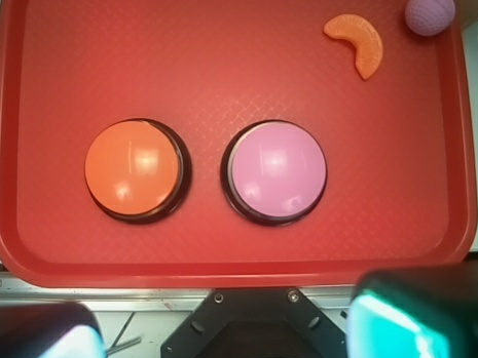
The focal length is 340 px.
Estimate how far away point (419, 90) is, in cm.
29.6
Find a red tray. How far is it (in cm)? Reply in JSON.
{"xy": [207, 43], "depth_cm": 29.3}
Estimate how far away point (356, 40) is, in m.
0.287
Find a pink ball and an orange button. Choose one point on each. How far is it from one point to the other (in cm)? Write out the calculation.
Pink ball: pixel (430, 7), depth ≈ 27.0 cm
Orange button: pixel (136, 171), depth ≈ 26.0 cm
Gap across the image ≈ 27.9 cm
Depth gap = 27.0 − 26.0 = 1.0 cm
Distance = √(gap across the image² + depth gap²) = √(27.9² + 1.0²) = 27.9 cm
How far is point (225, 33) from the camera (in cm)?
29.4
